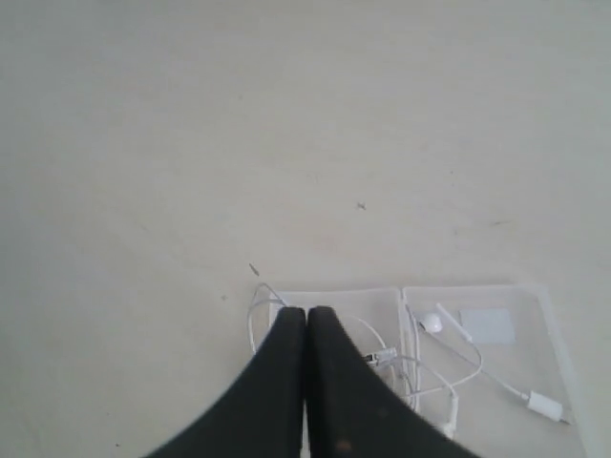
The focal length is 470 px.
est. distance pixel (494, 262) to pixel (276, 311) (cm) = 16.4
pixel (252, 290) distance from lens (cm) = 37.0
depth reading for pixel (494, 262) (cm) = 34.8
